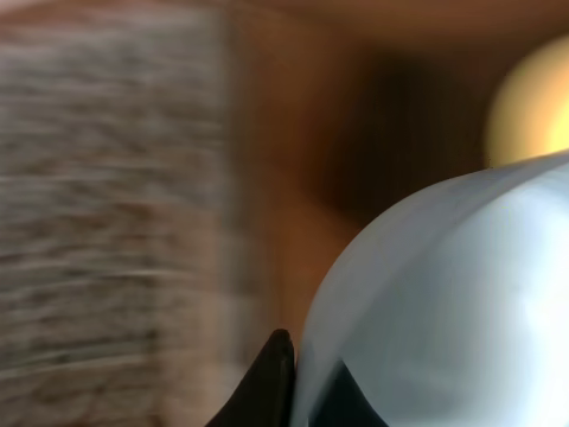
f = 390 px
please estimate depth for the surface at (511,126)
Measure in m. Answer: 0.276 m
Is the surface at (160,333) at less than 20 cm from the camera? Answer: no
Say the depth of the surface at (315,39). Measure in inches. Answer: 12.9 in
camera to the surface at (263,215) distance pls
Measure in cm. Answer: 30.3 cm
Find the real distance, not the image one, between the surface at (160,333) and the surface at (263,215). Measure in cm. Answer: 11.6 cm
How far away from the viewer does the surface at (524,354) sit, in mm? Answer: 88 mm
